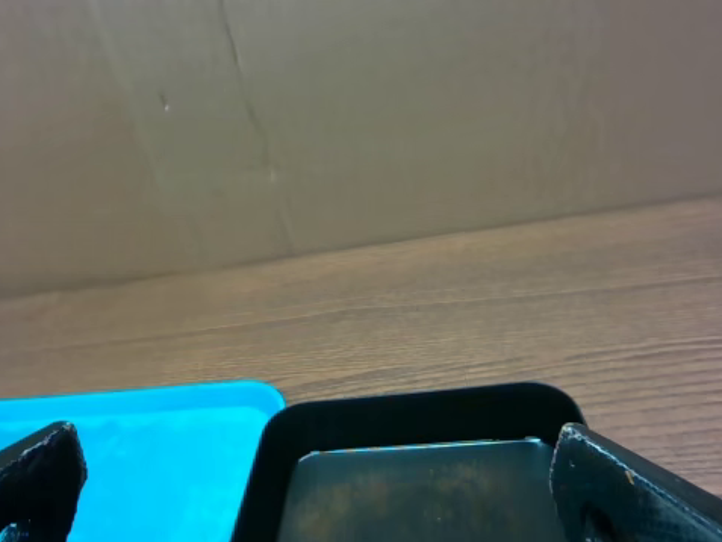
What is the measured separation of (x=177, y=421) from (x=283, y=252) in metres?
0.31

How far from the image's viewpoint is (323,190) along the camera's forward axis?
0.61 m

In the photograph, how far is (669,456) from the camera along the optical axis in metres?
0.30

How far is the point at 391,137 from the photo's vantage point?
57.2 cm

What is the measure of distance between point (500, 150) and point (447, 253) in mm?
130

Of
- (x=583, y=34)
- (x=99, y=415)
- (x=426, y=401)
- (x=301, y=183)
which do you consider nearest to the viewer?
(x=426, y=401)

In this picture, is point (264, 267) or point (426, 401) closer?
point (426, 401)

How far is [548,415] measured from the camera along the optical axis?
0.31 m

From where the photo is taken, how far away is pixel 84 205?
0.64 metres

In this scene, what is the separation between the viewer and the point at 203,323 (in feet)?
1.78

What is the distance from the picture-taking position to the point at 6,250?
27.29 inches

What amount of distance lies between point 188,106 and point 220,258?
0.20m

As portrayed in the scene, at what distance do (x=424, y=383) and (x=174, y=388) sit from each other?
0.21 metres

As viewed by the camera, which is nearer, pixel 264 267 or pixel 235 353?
pixel 235 353

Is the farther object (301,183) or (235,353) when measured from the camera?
(301,183)

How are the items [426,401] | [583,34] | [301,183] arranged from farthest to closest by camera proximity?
[301,183] > [583,34] > [426,401]

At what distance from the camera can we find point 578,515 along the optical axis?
0.09 meters

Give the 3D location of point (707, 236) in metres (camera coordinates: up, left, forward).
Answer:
(0.033, -0.336, 0.508)

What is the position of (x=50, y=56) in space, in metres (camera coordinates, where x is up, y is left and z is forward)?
(0.256, 0.370, 0.548)

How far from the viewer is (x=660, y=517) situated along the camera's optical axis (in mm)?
70

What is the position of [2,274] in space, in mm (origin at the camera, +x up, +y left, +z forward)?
(-6, 564, 717)

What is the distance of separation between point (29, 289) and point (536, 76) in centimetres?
77.0

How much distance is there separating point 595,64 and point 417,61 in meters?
0.18
